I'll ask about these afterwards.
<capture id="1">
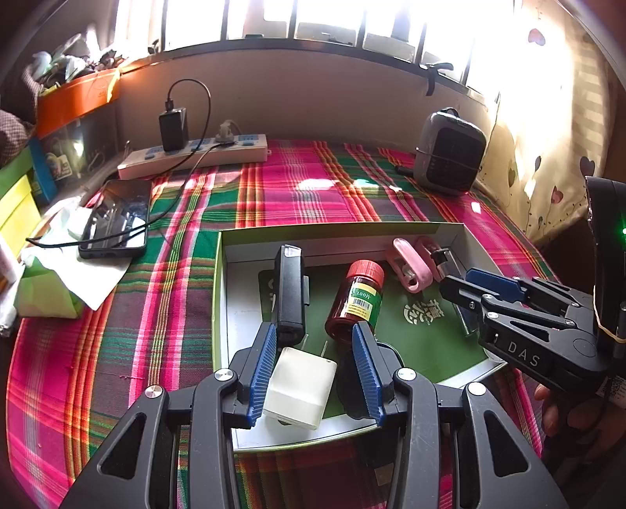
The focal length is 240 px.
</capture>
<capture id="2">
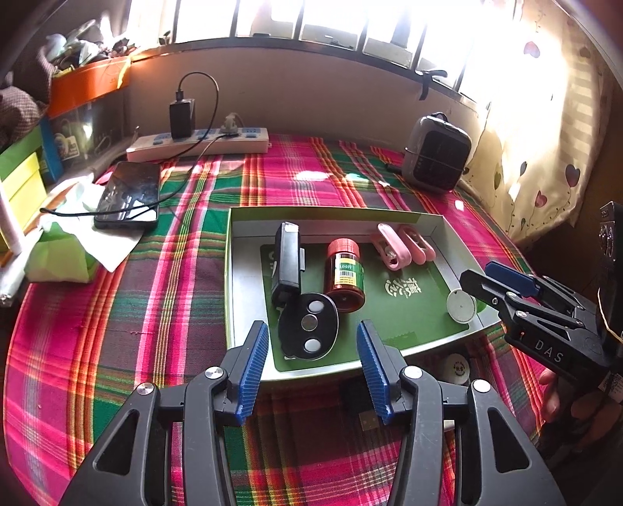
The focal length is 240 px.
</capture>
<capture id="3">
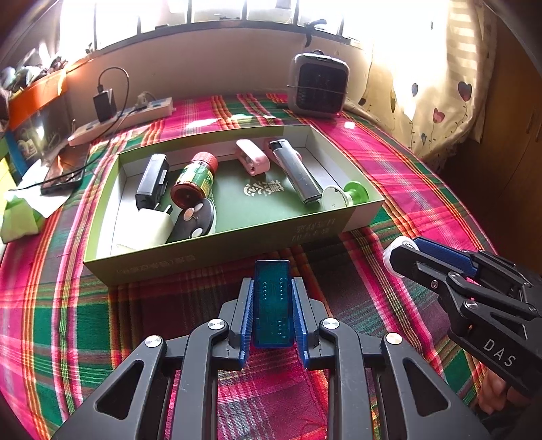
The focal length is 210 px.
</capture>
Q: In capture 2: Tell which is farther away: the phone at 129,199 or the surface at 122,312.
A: The phone at 129,199.
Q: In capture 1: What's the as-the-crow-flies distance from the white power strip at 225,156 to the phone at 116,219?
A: Roughly 0.190 meters.
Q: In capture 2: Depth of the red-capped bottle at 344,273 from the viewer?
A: Roughly 0.171 meters.
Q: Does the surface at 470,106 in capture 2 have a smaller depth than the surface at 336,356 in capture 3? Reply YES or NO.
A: NO.
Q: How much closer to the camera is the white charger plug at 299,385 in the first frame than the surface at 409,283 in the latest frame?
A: 0.036 meters.
